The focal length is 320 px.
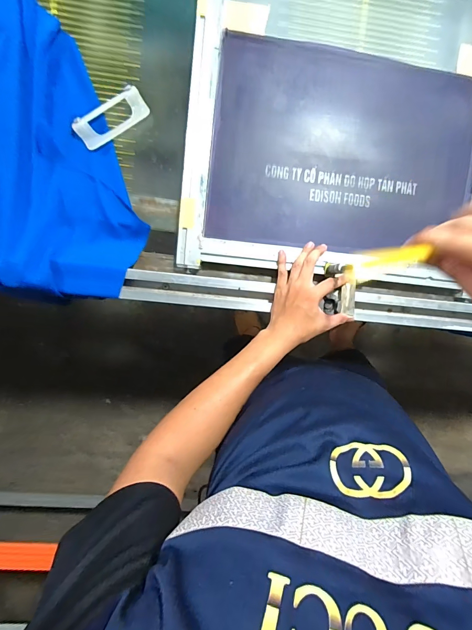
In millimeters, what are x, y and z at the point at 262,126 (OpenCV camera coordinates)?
(52, -325, 529)

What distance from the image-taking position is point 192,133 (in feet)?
1.688

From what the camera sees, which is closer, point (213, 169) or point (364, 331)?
point (213, 169)

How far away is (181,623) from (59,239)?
52.7cm

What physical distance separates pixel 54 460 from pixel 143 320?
0.744 m

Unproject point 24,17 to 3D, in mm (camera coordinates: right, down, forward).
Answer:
(-315, -456, 512)

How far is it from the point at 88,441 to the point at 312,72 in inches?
64.39

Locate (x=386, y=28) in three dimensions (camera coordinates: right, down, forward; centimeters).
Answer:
(26.5, -49.7, 50.3)

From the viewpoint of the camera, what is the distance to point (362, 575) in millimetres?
200

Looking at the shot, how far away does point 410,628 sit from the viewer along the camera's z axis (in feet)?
0.571

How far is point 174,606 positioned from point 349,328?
1.243 m

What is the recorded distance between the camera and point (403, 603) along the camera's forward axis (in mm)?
185

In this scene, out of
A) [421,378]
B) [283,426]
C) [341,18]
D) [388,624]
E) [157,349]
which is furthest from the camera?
[157,349]

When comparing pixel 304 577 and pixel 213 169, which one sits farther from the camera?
pixel 213 169

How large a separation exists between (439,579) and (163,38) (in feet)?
2.412

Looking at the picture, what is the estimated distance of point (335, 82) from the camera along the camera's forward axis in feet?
1.675

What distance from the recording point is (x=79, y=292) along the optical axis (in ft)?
1.791

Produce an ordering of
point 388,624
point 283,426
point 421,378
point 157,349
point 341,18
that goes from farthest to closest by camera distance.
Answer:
point 157,349, point 421,378, point 341,18, point 283,426, point 388,624

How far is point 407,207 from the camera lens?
0.542m

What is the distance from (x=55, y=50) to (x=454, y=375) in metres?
1.483

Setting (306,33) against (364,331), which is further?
(364,331)

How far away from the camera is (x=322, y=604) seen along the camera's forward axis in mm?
187

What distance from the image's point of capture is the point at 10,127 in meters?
0.535
